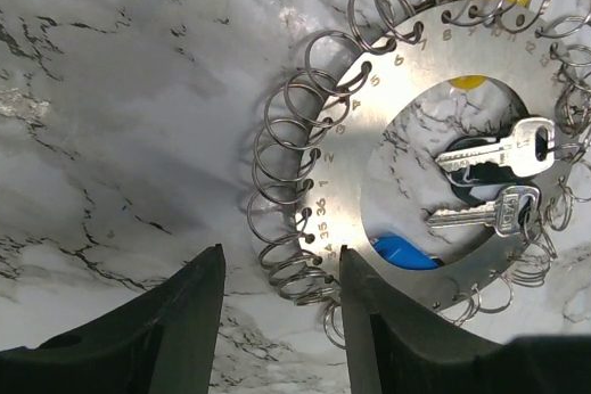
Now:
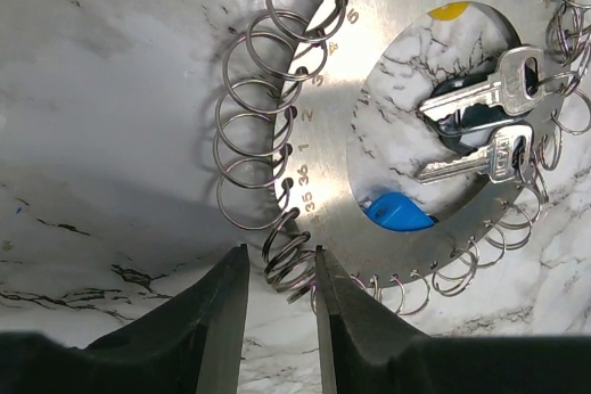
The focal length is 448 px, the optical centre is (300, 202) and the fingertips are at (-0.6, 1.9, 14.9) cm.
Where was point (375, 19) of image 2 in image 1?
[394, 84]
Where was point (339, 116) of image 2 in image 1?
[357, 161]
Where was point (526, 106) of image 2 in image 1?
[534, 169]
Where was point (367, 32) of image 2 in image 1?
[386, 93]
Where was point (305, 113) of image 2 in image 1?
[328, 155]
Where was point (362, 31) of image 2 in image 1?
[382, 92]
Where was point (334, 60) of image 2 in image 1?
[355, 115]
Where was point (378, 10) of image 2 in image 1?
[398, 77]
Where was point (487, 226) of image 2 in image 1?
[492, 275]
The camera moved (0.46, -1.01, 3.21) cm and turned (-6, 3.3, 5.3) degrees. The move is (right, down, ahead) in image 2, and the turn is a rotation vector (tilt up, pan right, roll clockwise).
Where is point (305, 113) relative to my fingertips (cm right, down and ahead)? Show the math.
In image 1: (328, 155)
Lens distortion: small
Without the rotation = (328, 155) rotated by (6, -3.3, -5.3) degrees = (296, 106)
Disparity in x = 296 - 305 = -9 px, too small to triangulate
Depth by eye: about 13.6 cm
Right of the camera = (x - centre x) * depth / focal length = (305 - 300) * 13.6 / 448 = 0.2 cm
Down from the camera = (y - centre y) * depth / focal length = (113 - 202) * 13.6 / 448 = -2.7 cm
Offset = (right, down, depth) - fingertips = (0.2, -2.7, 13.6) - (-0.6, 1.9, 14.9) = (0.8, -4.6, -1.3) cm
If I closed now, would that point be between the fingertips? no
